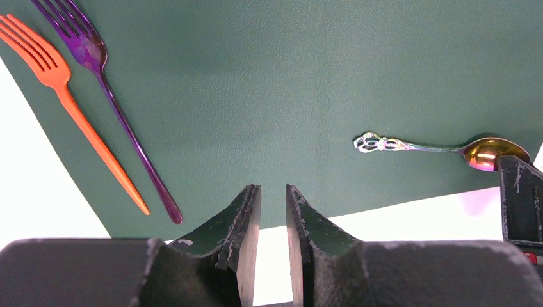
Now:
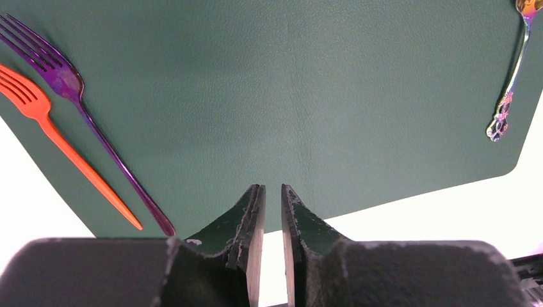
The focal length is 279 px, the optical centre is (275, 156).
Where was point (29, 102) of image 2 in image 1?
[48, 69]
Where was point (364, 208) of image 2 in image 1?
[375, 208]
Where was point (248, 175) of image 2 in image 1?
[263, 164]
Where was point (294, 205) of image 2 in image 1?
on the gripper
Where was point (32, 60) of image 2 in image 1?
[57, 24]
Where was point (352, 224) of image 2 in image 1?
[361, 224]
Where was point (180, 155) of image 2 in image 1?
[197, 137]
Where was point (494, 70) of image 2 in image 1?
[517, 74]
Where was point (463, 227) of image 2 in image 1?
[469, 234]
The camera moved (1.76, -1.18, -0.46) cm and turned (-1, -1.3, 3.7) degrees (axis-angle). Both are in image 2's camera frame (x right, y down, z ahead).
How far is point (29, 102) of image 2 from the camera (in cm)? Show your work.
In image 1: (48, 69)
Lens distortion: small
Without the rotation = (48, 69) rotated by (1, 1.3, -3.7) degrees = (52, 80)
Shift in x = 52 - 29 = 23 px
Pixels from centre = 52 - 275 = -223 px
Depth = (focal length * move right - pixels from centre * move ahead) / shift = (279 * 1.76 - (-223) * (-0.46)) / 23 = (491.04 - 102.58) / 23 = 388.46 / 23 = 16.9 cm
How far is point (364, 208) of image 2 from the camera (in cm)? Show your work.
In image 1: (375, 208)
Lens distortion: small
Without the rotation = (375, 208) rotated by (1, 1.3, -3.7) degrees = (385, 197)
Shift in x = 385 - 364 = 21 px
Pixels from centre = 385 - 275 = 110 px
Depth = (focal length * move right - pixels from centre * move ahead) / shift = (279 * 1.76 - 110 * (-0.46)) / 21 = (491.04 - (-50.6)) / 21 = 541.64 / 21 = 25.8 cm
